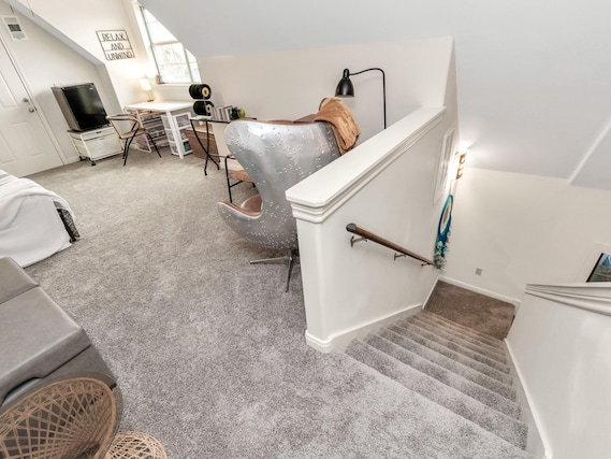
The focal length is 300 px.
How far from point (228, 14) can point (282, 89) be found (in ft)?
2.75

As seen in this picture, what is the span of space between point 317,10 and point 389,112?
1.00 meters

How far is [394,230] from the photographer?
2.09m

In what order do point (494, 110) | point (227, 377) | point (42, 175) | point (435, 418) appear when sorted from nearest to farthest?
1. point (435, 418)
2. point (227, 377)
3. point (494, 110)
4. point (42, 175)

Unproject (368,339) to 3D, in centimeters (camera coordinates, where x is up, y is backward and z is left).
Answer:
(-68, -189, -39)

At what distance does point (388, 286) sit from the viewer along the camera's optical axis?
2276 mm

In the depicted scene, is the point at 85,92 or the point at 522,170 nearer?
the point at 522,170

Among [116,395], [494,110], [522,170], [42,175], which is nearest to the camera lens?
[116,395]

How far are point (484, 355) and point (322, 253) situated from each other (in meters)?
1.92

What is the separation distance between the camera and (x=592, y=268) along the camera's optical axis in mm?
3337

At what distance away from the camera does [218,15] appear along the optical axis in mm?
2848

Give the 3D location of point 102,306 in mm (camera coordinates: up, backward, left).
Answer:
(-534, -2077, 1403)

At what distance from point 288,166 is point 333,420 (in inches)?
46.7

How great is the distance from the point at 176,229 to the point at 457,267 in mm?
3702

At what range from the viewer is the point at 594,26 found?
5.72 feet

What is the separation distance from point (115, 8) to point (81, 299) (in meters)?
5.17

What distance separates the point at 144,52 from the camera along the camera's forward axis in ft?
17.3

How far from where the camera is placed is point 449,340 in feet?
8.28

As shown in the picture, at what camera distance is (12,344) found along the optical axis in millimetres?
1239

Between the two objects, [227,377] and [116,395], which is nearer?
[116,395]

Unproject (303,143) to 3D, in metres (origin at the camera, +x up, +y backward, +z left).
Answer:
(0.45, -1.59, 0.01)

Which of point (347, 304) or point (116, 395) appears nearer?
point (116, 395)

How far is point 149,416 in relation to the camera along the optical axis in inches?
53.6
